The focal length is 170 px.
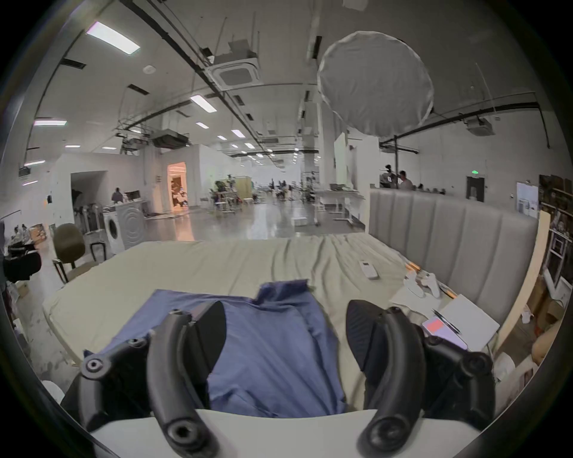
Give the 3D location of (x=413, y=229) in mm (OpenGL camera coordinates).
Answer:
(632, 0, -696)

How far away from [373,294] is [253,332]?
1.398ft

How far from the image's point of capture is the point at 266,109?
22.403 feet

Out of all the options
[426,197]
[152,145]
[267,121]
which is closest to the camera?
[426,197]

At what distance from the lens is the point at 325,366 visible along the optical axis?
0.940 ft

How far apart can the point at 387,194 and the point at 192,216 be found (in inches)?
235.33

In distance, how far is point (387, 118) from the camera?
92.8 centimetres

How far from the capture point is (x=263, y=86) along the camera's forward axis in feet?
17.120

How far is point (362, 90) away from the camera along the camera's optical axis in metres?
0.853

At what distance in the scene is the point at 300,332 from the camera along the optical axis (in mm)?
390

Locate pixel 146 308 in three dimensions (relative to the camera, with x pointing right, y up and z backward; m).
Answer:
(-0.506, -0.286, -0.426)

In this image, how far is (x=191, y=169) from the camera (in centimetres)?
643.4

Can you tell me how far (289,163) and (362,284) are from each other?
25.314 feet

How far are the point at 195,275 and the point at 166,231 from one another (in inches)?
158.21

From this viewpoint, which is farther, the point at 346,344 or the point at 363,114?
the point at 363,114

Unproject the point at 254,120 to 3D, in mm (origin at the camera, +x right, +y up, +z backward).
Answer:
(-1640, 5524, -7418)

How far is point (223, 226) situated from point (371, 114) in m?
3.733

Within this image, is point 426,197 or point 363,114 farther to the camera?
point 363,114

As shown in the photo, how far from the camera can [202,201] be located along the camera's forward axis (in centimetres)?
635.9

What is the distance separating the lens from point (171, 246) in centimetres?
109.4

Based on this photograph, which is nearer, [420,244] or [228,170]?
[420,244]

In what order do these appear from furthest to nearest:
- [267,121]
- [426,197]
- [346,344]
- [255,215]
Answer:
[267,121]
[255,215]
[426,197]
[346,344]

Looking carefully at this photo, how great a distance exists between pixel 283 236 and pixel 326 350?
268.5 cm
